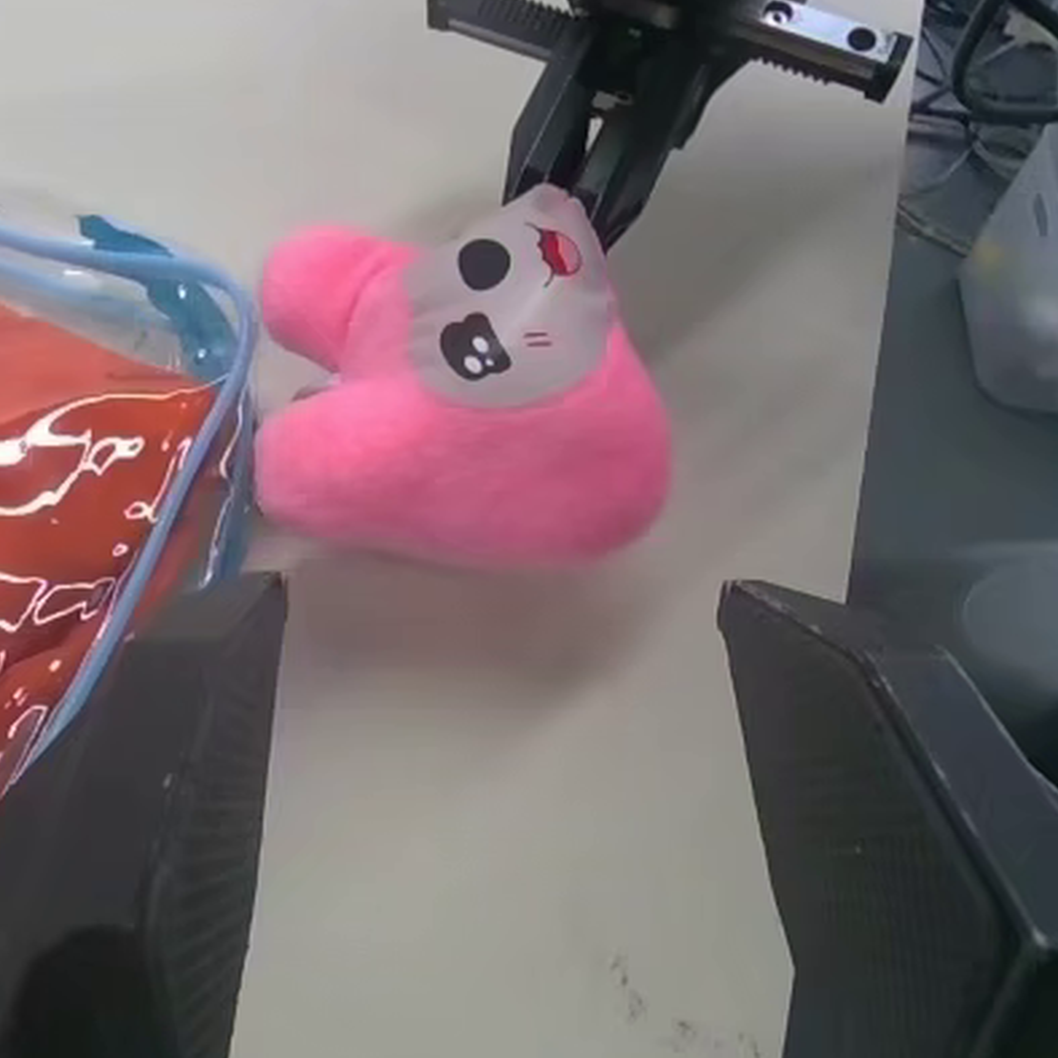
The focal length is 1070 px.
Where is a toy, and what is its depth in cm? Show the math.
Location: (484, 428)
Edges: (464, 234), (464, 562)
Size in the image = 562 - 234 = 328 px
Real size: about 7.2 cm
Depth = focal length * real size / size in the image = 1070 * 7.2 / 328 = 23.5 cm
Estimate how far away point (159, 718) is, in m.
0.070
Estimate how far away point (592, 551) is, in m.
0.233
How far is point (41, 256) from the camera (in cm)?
30.5
